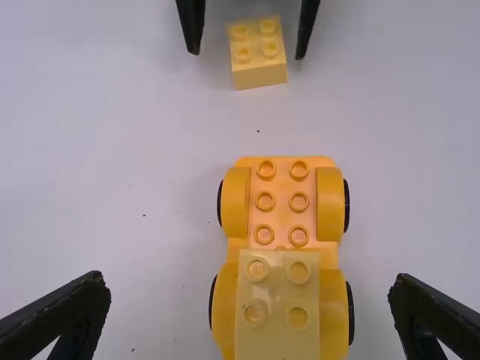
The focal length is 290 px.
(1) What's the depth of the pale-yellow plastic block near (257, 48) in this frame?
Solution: roughly 17.8cm
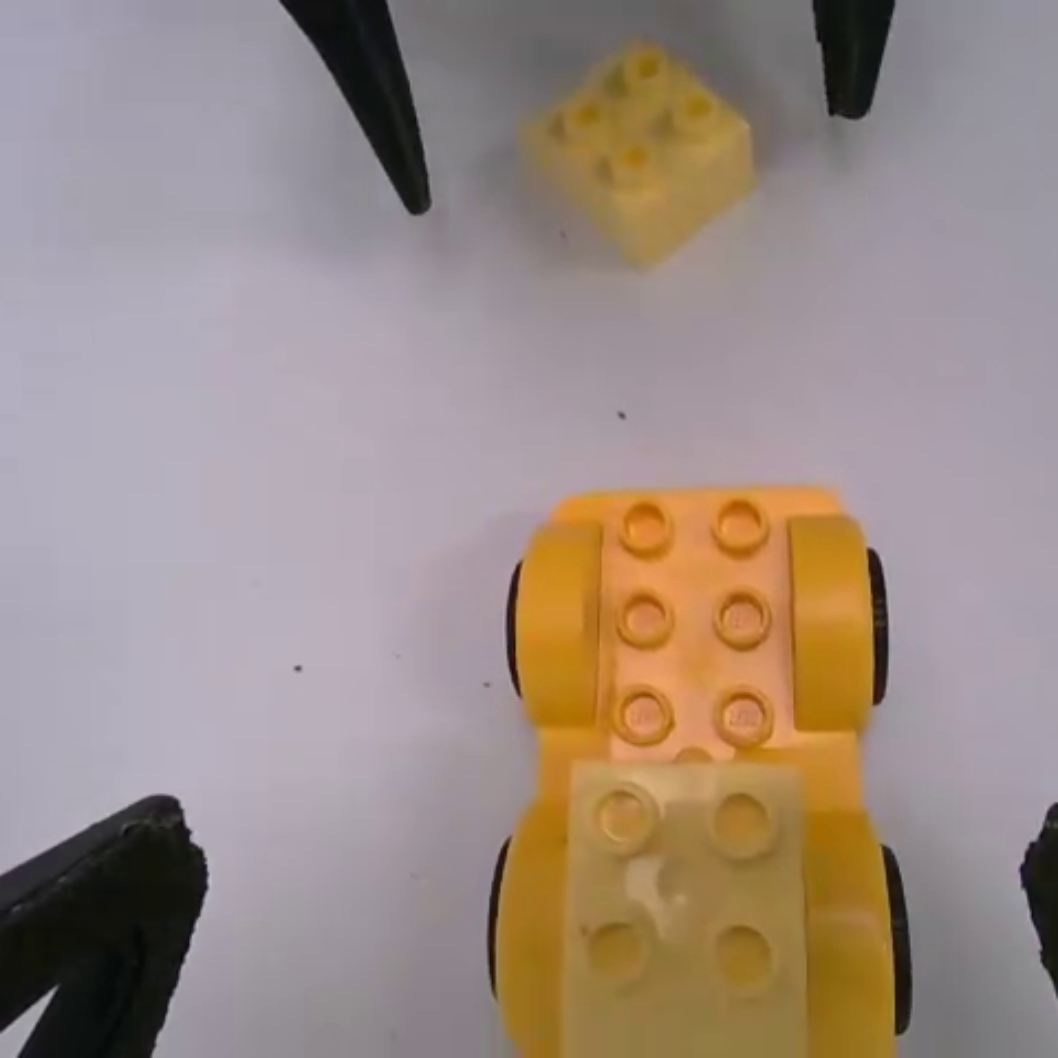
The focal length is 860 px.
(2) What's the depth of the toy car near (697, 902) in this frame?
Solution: roughly 11.3cm
